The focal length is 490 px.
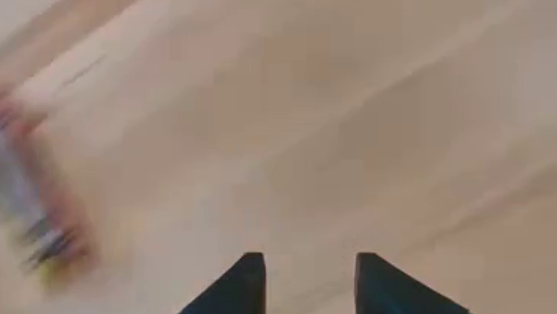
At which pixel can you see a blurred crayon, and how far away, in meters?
(17,190), 0.228 meters

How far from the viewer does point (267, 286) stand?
0.221 metres

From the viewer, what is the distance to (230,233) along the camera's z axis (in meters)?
0.221

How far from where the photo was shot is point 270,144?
215 mm

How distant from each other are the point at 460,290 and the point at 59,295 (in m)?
0.190

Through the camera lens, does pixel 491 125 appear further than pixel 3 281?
No

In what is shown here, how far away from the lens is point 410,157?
0.683 feet

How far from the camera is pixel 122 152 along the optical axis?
0.730ft

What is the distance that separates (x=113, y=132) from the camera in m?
0.222

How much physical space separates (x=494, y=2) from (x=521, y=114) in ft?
0.152

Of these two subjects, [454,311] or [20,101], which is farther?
[20,101]

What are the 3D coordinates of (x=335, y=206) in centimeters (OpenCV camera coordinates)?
(2.5, 2.2, 21.4)

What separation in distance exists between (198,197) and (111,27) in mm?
84

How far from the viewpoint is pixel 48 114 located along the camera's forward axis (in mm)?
225

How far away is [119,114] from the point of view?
0.221 meters

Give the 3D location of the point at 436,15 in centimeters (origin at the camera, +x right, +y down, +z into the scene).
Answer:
(6.3, -5.7, 20.1)

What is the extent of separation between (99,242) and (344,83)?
0.445 ft
